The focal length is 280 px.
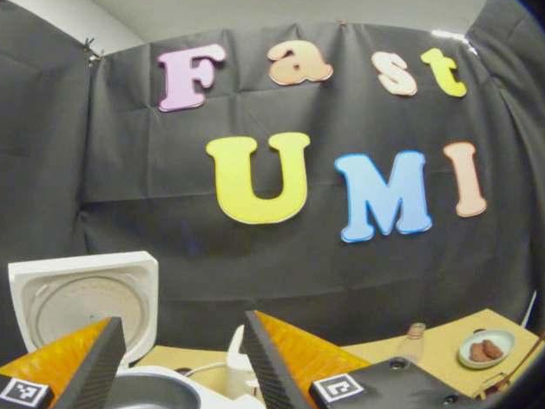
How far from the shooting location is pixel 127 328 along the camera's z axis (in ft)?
1.321

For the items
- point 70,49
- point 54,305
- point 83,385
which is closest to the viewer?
point 83,385

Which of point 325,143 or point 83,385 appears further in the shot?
point 325,143

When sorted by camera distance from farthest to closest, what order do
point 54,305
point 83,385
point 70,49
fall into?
point 70,49
point 54,305
point 83,385

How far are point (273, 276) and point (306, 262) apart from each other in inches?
4.60

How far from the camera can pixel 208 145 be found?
3.093 feet

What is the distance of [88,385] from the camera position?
0.069 m

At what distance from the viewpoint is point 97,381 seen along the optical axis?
0.257 ft

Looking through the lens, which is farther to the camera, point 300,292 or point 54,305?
point 300,292

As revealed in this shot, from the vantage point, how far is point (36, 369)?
61mm

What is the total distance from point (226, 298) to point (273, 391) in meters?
0.830

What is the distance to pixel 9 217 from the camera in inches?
22.37

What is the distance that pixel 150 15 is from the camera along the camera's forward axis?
2.236 meters

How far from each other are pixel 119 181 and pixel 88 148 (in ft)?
0.884

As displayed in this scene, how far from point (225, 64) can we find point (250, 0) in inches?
80.24

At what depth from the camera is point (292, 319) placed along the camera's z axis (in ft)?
2.773

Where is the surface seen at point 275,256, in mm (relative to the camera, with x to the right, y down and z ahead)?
(15, 189, 885)

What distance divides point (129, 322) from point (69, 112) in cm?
101.7

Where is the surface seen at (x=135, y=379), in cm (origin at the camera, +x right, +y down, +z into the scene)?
(-21.8, 38.0, 37.3)

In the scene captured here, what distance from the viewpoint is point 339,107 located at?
0.958 meters

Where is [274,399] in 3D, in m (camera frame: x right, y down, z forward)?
(0.009, 0.089, 0.087)

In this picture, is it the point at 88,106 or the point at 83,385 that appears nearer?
the point at 83,385

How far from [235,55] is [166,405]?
1.330 m
